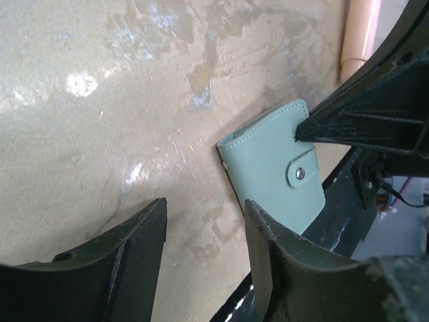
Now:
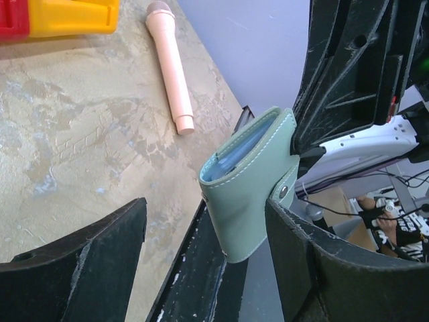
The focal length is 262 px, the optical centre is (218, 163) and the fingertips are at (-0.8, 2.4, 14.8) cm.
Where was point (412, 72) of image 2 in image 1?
out of view
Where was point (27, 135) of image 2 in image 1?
[200, 30]
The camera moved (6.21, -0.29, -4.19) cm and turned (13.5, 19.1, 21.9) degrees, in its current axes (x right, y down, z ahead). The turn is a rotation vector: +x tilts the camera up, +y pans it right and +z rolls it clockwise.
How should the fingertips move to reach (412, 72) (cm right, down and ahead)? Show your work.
Match in image 1: out of view, so can't triangulate
Estimated depth ≈ 26.5 cm
Right of the camera ≈ 19.9 cm
Down from the camera ≈ -9.3 cm
From the fingertips = (right, down, depth) - fingertips = (19.9, -9.3, 26.5) - (-0.8, 2.4, 14.8) = (20.7, -11.7, 11.7) cm
Between the fingers? no
